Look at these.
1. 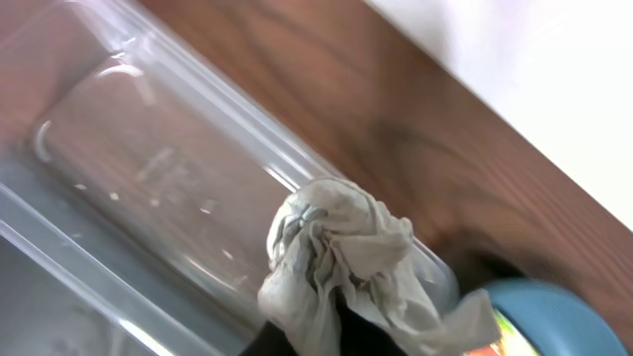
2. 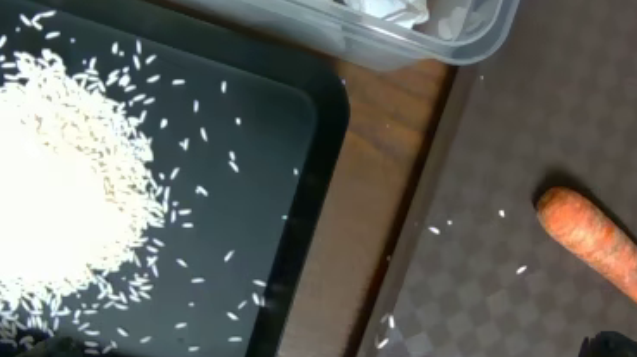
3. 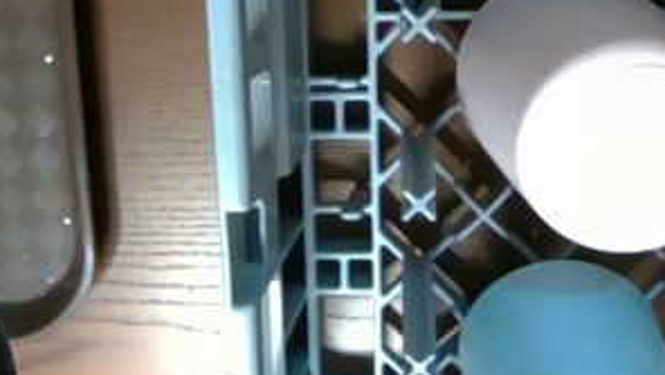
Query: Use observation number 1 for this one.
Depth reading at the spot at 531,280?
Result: around 0.309 m
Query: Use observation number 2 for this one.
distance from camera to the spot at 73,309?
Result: around 0.283 m
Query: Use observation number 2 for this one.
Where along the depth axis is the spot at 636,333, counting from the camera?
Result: around 0.319 m
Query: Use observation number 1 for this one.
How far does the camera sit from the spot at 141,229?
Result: around 0.255 m
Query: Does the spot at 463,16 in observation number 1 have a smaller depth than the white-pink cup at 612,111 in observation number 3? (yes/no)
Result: no
